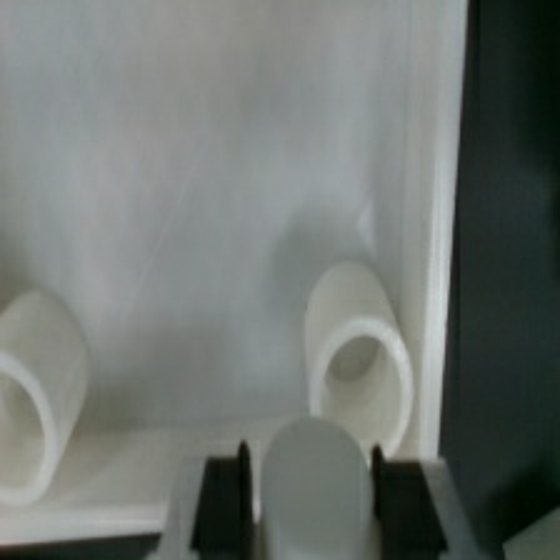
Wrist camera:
* **the large white square panel at x=201, y=201 z-depth (centimeters):** 13.9
* **spatial distance the spot at pixel x=161, y=391 to the spot at pixel x=263, y=328 (centimeters):** 4.3
